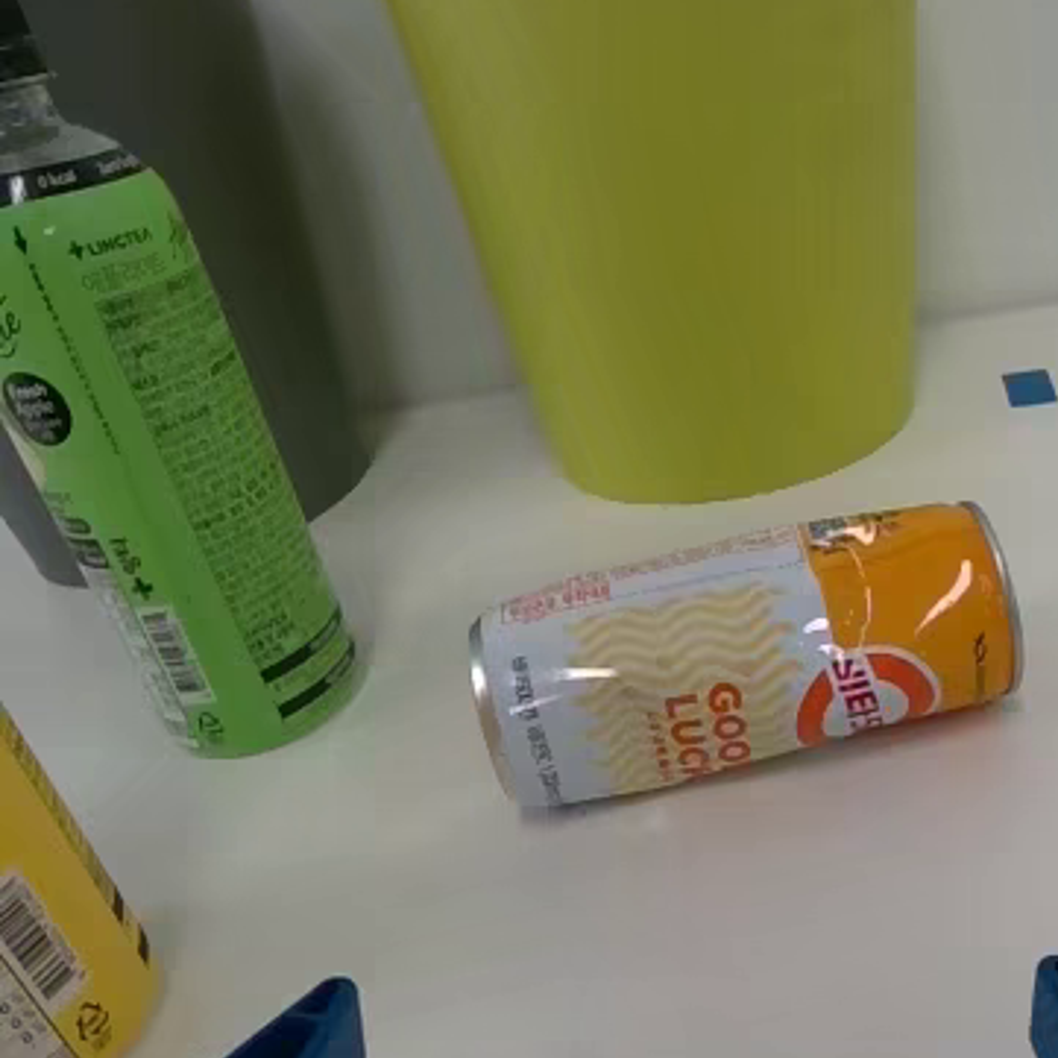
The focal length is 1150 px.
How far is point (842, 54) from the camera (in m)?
0.36
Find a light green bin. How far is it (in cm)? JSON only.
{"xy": [669, 83], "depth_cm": 35.1}
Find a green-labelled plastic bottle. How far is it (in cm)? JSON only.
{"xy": [162, 476], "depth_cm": 30.2}
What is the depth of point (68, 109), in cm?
37.4
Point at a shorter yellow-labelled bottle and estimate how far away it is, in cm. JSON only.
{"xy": [45, 936], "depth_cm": 23.1}
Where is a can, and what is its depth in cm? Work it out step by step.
Location: (751, 652)
Opposite edges: (478, 719), (1010, 586)
Size in the image = √((1010 - 478)² + (719 - 586)²) = 548 px
True size ≈ 13.1 cm
Distance = focal length · true size / size in the image = 1150 · 13.1 / 548 = 27.5 cm
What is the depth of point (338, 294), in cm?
56.7
